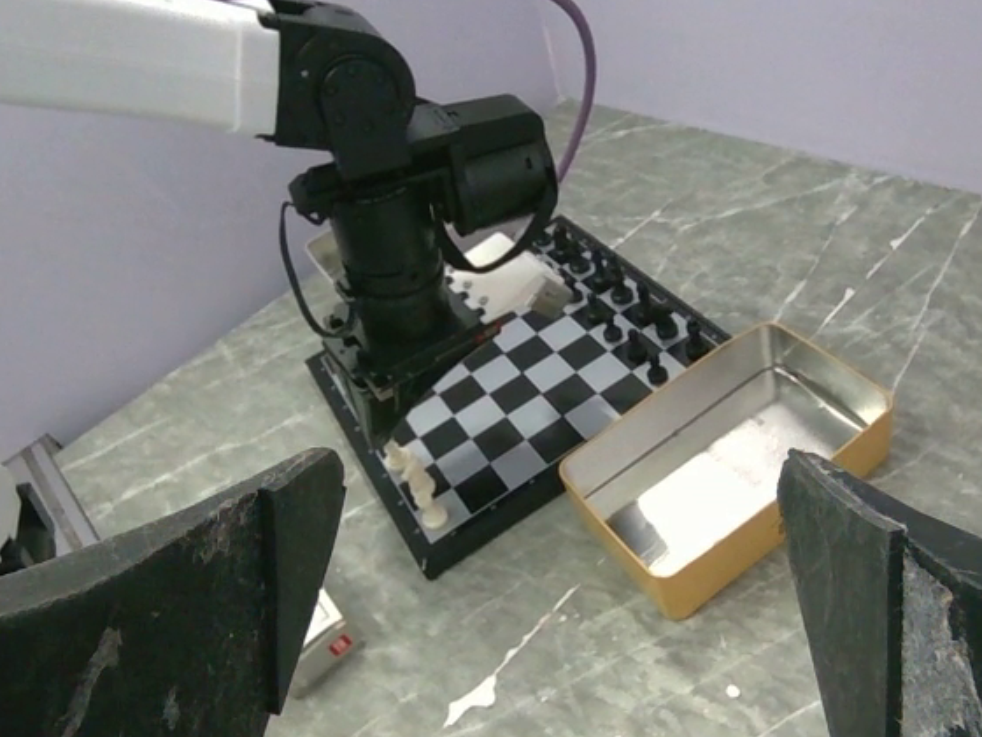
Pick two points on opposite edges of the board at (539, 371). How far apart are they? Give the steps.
Physical size ~ 27.9 cm
Edges: (365, 472), (672, 295)
Size in pixels = sqrt((672 - 365)**2 + (472 - 295)**2) = 354 px
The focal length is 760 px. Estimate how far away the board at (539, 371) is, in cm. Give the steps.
Distance = focal length * physical size / size in pixels = 760 * 27.9 / 354 = 59.9 cm
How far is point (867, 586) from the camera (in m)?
0.10
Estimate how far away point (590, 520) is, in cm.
47.6
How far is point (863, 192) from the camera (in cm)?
69.9
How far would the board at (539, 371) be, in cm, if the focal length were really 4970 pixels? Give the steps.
Distance = focal length * physical size / size in pixels = 4970 * 27.9 / 354 = 391.7 cm
